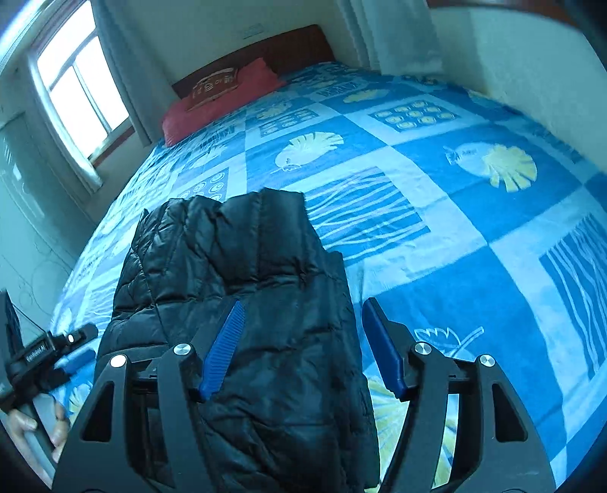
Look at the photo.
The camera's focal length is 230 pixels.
### Quick one: depth of the spot at pixel [397, 281]?
a) 19.3 cm b) 11.3 cm c) 32.9 cm d) 56.0 cm
a

### Guess how far the spot at pixel [417, 130] is from the lens.
a) 8.7 cm b) 17.3 cm c) 34.3 cm d) 68.0 cm
c

### Estimate the camera's range to the spot at pixel [250, 112].
a) 125.9 cm b) 88.3 cm c) 179.4 cm d) 62.0 cm
b

### i need the depth for the spot at pixel [142, 142]
a) 66.5 cm b) 138.7 cm
b

### Pick the farther one: the spot at pixel [373, 275] or the spot at pixel [326, 375].
a) the spot at pixel [326, 375] b) the spot at pixel [373, 275]
b

### What's the depth of the spot at pixel [158, 157] in this frame?
a) 60.8 cm b) 112.6 cm
b

### How far off is the spot at pixel [417, 130] from the spot at pixel [250, 112]?
a) 152.4 cm b) 40.7 cm c) 294.6 cm d) 78.8 cm
d

### Estimate how far the spot at pixel [397, 281] lies from the spot at pixel [373, 275] in the physical scene.
a) 5.3 cm b) 3.5 cm c) 8.1 cm d) 2.3 cm
d

